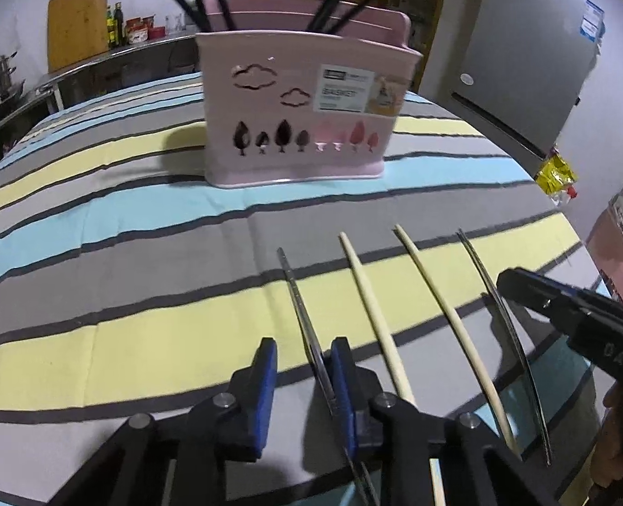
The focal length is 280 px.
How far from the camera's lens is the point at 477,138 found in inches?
12.86

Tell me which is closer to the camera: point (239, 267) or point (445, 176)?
point (239, 267)

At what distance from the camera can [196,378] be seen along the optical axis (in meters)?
0.11

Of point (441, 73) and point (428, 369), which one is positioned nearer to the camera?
point (428, 369)

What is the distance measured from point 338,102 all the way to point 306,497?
215mm

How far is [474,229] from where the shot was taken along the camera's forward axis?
7.85 inches

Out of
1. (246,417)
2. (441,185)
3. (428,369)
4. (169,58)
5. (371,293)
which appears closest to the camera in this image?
(246,417)

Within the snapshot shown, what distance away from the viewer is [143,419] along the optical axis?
6.0 centimetres

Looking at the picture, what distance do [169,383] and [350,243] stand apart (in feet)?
0.41

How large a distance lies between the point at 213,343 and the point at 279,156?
0.13 metres

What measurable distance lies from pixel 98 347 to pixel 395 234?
0.615ft

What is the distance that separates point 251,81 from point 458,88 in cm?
118.4

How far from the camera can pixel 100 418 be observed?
0.273 feet

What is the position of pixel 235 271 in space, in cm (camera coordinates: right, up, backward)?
(-4.0, -0.9, -14.5)

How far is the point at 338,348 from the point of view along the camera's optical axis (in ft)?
0.35

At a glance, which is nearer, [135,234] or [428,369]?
[428,369]

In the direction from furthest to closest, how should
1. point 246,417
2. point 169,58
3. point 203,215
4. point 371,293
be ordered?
point 169,58, point 203,215, point 371,293, point 246,417

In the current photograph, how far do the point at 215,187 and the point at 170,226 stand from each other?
0.05 m

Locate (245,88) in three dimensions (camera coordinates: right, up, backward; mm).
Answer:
(-37, 98, -143)

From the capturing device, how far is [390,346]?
0.13 m

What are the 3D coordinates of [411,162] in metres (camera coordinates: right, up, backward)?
(0.094, 0.086, -0.245)

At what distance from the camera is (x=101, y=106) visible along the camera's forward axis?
30.3cm

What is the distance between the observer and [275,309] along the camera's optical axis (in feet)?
0.44
